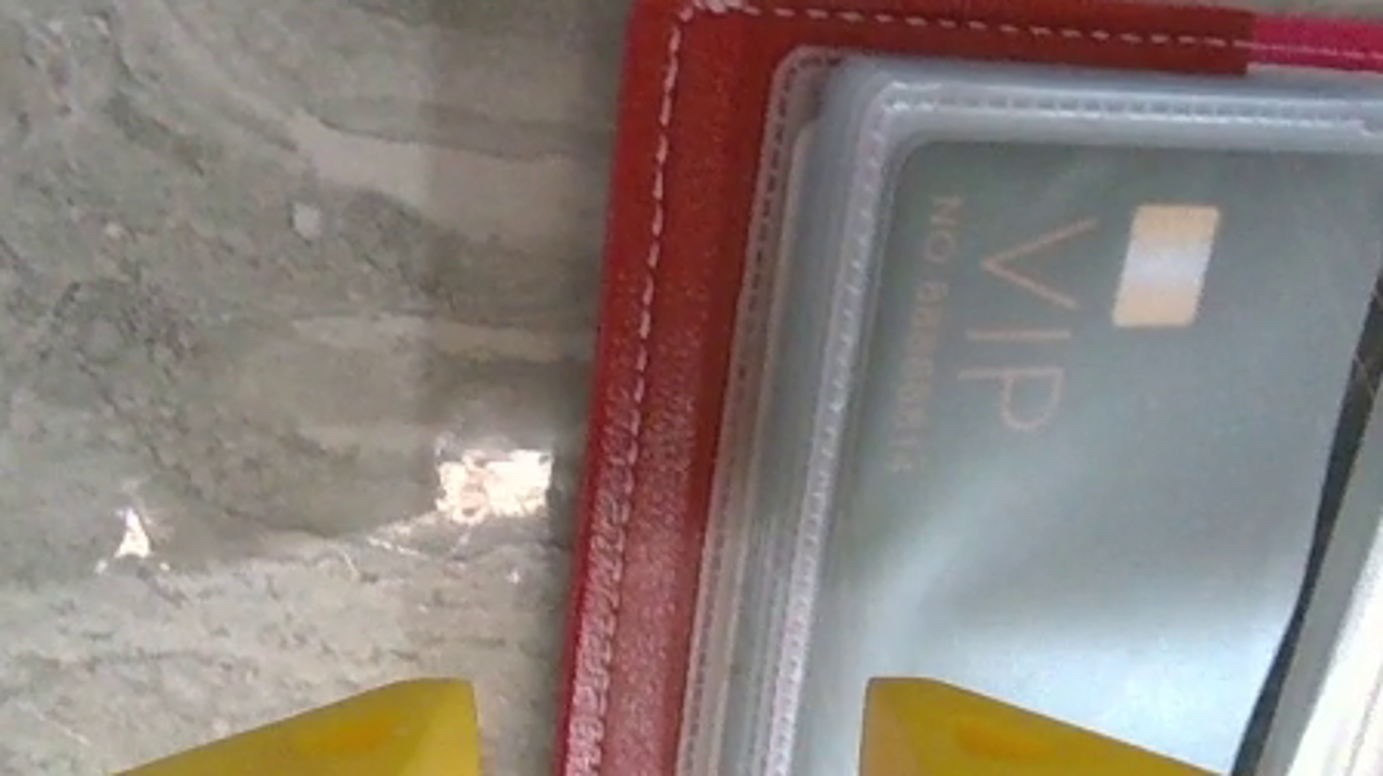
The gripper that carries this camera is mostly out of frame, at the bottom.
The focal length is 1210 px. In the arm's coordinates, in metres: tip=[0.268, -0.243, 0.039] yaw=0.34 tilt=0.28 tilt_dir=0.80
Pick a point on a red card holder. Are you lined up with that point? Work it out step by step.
Red card holder: pixel (716, 29)
Spot straight below the gripper: (614, 602)
Offset right in the picture ≈ 0.010 m
Offset up in the picture ≈ 0.052 m
Picture right, in the arm's axes = (cos(yaw), sin(yaw)) = (cos(0.34), sin(0.34)) = (0.943, 0.333)
Picture up, in the arm's axes = (-sin(yaw), cos(yaw)) = (-0.333, 0.943)
Move = offset right × picture right + offset up × picture up = 0.010 × (0.943, 0.333) + 0.052 × (-0.333, 0.943) = (-0.008, 0.052) m
New position = tip + move = (0.268, -0.243) + (-0.008, 0.052) = (0.260, -0.191) m
Distance to move = √((-0.008)² + 0.052²) = 0.053 m
Lined up (within 0.02 m)? 0.053 ≥ 0.02, so no
